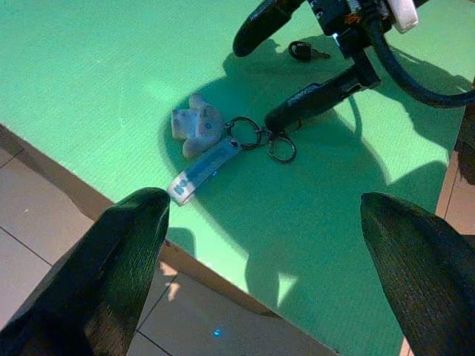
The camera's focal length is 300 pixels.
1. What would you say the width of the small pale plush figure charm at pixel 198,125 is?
3.5 centimeters
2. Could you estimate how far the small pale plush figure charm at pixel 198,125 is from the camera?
20.9 centimeters
